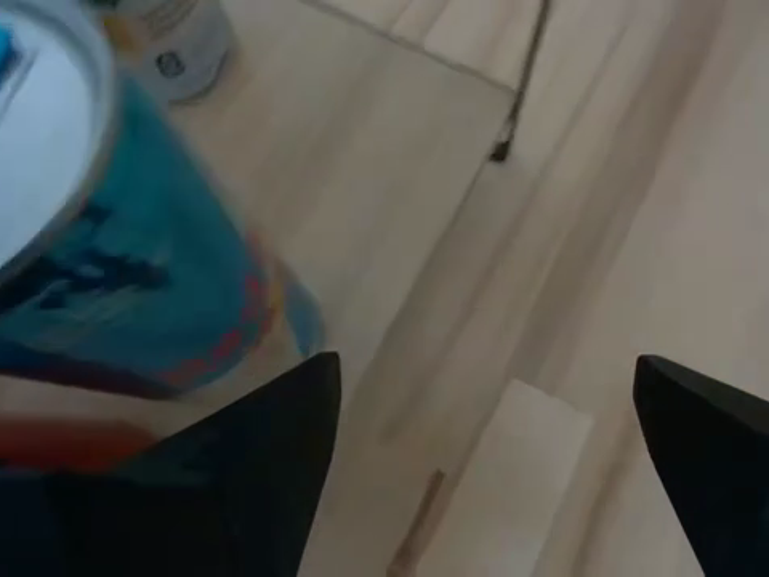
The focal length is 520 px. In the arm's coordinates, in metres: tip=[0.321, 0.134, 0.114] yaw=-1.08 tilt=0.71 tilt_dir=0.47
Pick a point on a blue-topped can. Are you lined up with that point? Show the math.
Blue-topped can: pixel (114, 294)
Where the gripper would land, going straight down: (471, 439)
Error right in the image ≈ -0.058 m
Error up in the image ≈ 0.004 m
Image right, in the arm's axes = (cos(yaw), sin(yaw)) = (cos(-1.08), sin(-1.08)) = (0.471, -0.882)
Image up, in the arm's axes = (-sin(yaw), cos(yaw)) = (0.882, 0.471)
Move = error right × image right + error up × image up = -0.058 × (0.471, -0.882) + 0.004 × (0.882, 0.471) = (-0.024, 0.053) m
New position = tip + move = (0.321, 0.134) + (-0.024, 0.053) = (0.297, 0.187) m
Distance to move = √((-0.024)² + 0.053²) = 0.058 m
Lined up (within 0.02 m)? 0.058 ≥ 0.02, so no
